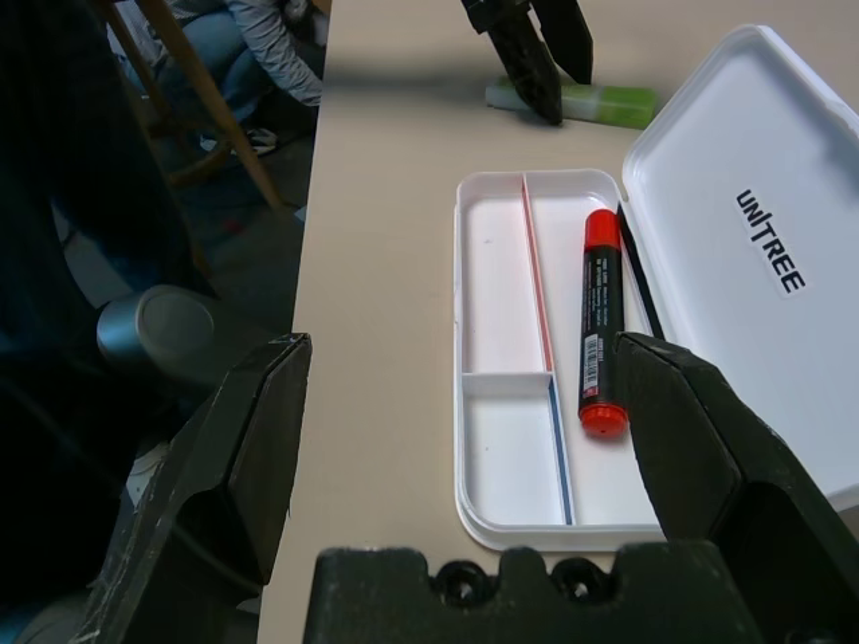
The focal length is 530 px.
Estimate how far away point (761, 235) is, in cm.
19.7
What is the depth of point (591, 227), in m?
0.262
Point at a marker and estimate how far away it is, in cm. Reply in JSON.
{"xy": [604, 419], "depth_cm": 19.5}
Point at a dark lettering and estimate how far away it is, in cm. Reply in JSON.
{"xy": [795, 281], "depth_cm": 17.8}
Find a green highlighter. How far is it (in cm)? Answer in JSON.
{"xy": [610, 106], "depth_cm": 34.0}
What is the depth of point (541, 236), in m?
0.278
